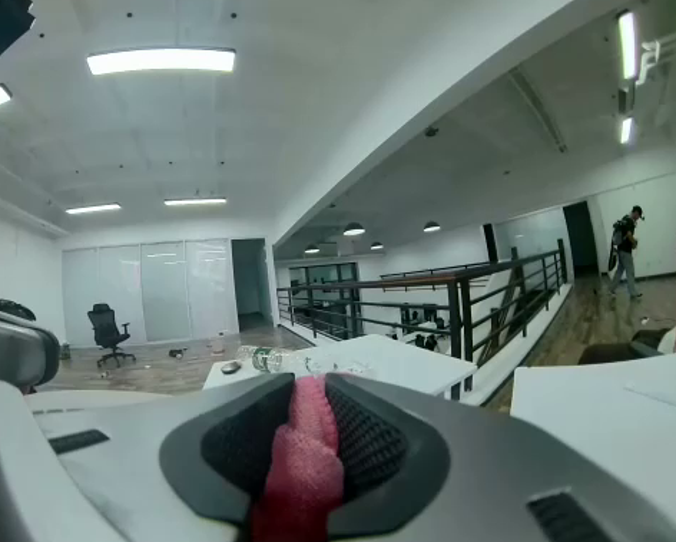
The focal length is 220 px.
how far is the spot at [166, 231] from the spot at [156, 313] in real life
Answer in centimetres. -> Just about 191.4 cm.
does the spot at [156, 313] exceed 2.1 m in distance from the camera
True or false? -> True
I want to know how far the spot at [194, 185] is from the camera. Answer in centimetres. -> It's about 407.8 cm away.
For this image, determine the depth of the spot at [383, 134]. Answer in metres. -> 1.589 m, roughly.
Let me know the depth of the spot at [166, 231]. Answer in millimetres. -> About 4013 mm from the camera.
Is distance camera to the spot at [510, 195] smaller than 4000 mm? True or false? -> False
